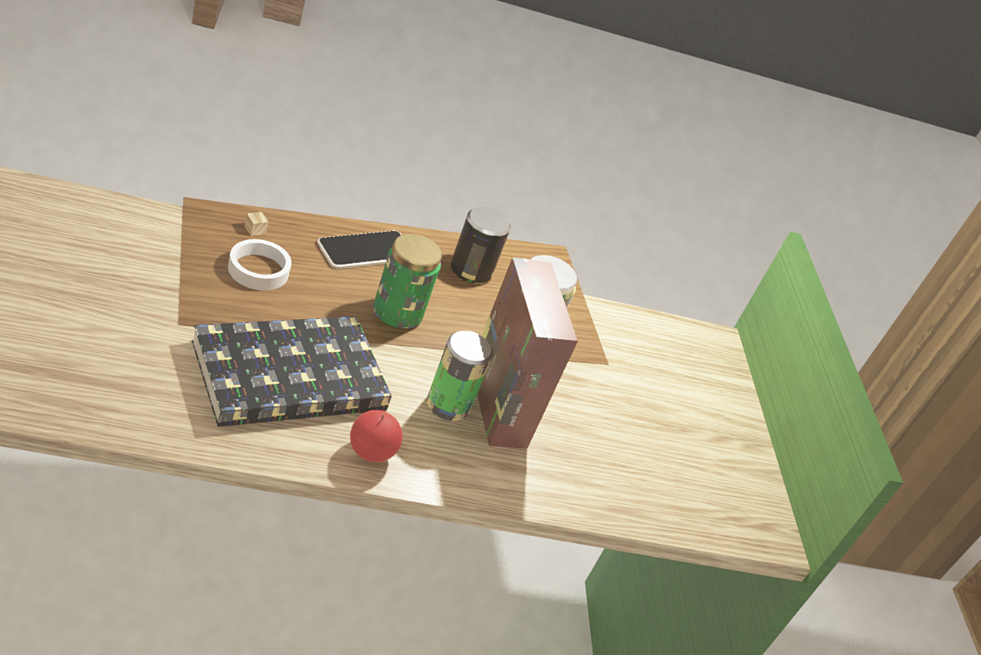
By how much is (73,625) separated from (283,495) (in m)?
0.514

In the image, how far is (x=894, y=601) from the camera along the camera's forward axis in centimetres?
268.0

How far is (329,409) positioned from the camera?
148.2cm

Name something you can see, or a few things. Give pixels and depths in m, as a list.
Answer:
- phone (358,248): 1.773 m
- book (288,370): 1.493 m

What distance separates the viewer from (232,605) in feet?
7.007

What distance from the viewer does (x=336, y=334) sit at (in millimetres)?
1575

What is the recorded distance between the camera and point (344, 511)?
2.388 metres

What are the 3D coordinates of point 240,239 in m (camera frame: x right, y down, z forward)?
(-0.394, -0.138, 1.716)

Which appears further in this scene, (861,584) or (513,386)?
(861,584)

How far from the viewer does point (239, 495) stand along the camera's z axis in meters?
2.336

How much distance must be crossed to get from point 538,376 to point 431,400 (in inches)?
6.90

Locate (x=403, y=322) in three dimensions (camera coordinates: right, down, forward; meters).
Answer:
(-0.132, -0.008, 1.655)

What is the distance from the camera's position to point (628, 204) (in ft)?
12.200

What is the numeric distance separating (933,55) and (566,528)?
4116 mm

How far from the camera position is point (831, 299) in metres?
3.647

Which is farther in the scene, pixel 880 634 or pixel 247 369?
pixel 880 634

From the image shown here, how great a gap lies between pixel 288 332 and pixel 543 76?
9.575 ft

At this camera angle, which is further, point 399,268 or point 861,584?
point 861,584
